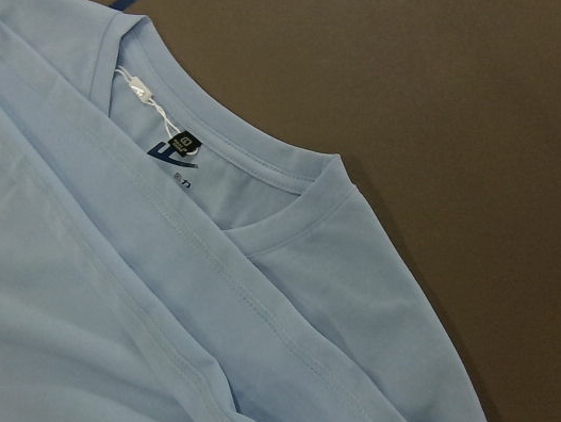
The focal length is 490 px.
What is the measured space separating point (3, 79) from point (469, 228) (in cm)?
33.8

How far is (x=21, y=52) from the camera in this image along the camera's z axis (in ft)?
1.170

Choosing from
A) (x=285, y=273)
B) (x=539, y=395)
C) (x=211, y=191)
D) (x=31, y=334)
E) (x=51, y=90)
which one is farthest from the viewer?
(x=51, y=90)

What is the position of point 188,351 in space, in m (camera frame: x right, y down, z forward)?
(-0.053, 0.081, 0.282)

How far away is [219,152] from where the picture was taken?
298 mm

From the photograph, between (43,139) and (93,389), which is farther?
(43,139)

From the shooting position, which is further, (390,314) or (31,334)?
(31,334)

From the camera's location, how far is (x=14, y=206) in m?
0.342

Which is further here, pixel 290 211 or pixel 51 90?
pixel 51 90

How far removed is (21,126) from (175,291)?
173 mm

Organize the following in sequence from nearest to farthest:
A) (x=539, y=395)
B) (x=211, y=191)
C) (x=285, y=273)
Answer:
1. (x=539, y=395)
2. (x=285, y=273)
3. (x=211, y=191)

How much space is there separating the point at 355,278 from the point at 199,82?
153 mm

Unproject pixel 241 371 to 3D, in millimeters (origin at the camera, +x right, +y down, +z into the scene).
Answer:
(-22, 90, 276)

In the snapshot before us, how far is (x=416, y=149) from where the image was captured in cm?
26.2

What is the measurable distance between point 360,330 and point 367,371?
0.021 m

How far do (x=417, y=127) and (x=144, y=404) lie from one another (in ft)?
0.736

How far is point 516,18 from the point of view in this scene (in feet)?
0.834

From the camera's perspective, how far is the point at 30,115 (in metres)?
0.347

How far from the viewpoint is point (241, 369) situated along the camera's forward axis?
276 millimetres

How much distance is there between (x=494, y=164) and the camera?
0.819ft

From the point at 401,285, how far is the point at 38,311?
235 mm

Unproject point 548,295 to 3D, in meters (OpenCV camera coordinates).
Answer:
(0.126, 0.040, 0.236)

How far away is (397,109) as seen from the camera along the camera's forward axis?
268 millimetres
